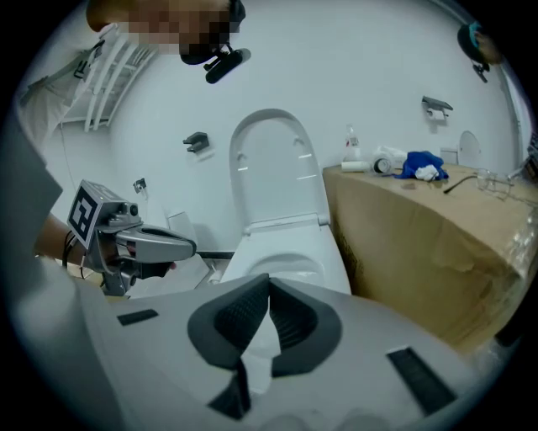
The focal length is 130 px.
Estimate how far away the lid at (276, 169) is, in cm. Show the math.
Real size ≈ 36.8 cm
Endpoints: (230, 175), (317, 164)
Apparent size = √((317 − 230)² + (175 − 164)²) = 88 px
Depth = focal length × real size / apparent size = 130 × 36.8 / 88 = 54.4 cm
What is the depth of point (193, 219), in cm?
111.0
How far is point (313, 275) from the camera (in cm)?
45.0
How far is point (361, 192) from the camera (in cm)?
24.1
